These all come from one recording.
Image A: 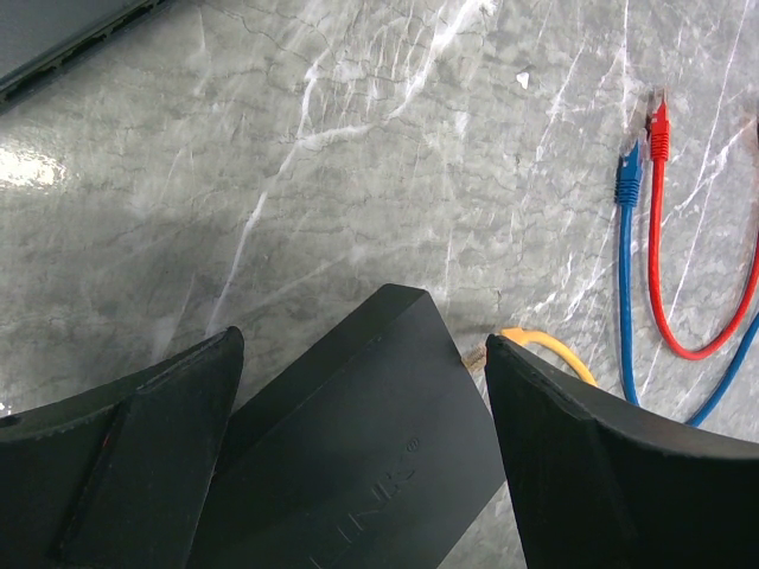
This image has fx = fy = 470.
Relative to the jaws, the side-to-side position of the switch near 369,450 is 0.003 m to the right.
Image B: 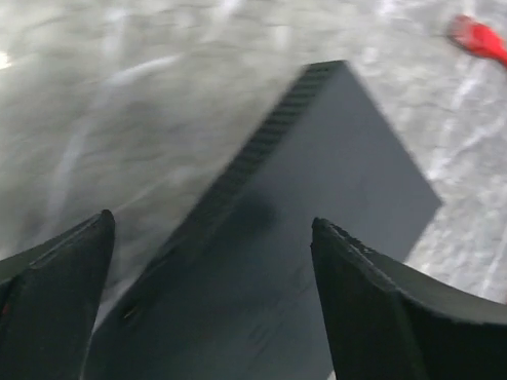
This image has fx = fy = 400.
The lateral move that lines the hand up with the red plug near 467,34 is 0.141 m to the right.
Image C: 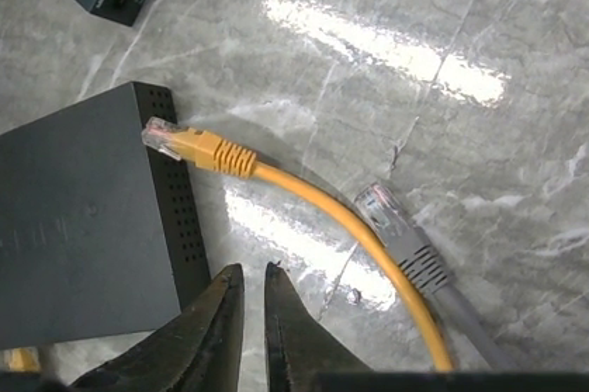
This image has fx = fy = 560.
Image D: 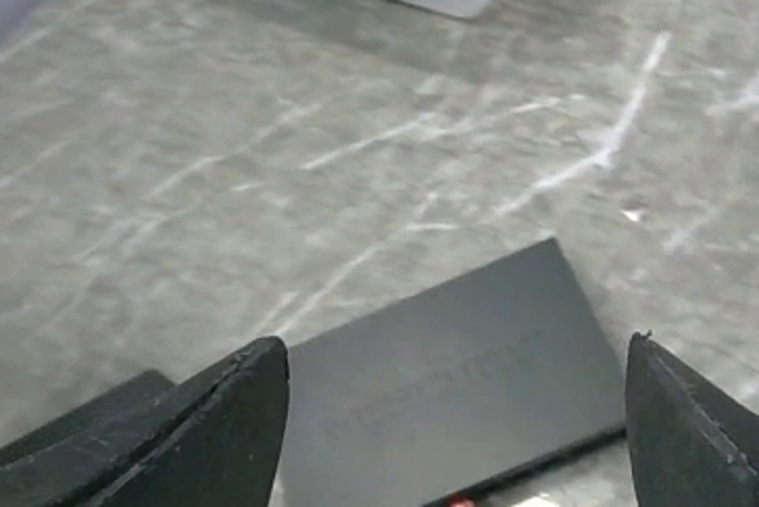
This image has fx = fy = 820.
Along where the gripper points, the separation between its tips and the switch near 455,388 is 0.108 m.
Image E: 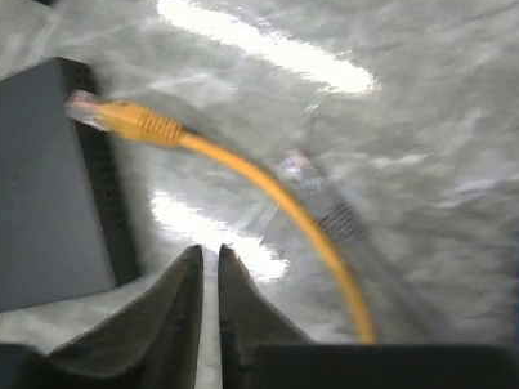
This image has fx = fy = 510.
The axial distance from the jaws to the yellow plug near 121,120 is 0.067 m.
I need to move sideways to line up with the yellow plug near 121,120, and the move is 0.036 m to the left.
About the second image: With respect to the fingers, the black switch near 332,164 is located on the right.
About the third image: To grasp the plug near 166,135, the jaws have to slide left.
